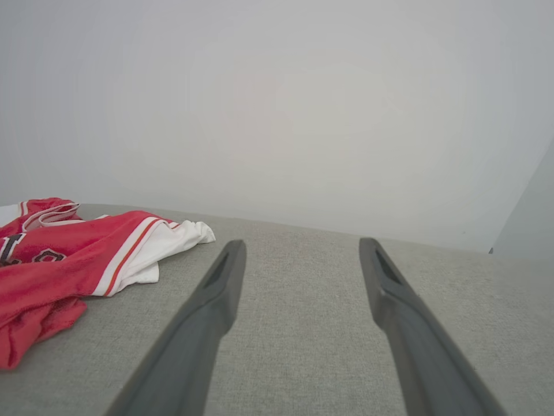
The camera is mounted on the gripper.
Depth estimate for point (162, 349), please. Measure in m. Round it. 0.06 meters
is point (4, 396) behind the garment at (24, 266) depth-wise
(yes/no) no
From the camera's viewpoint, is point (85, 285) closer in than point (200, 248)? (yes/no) yes
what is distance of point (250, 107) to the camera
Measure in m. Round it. 0.54 meters
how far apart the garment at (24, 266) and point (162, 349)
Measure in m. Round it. 0.25 meters
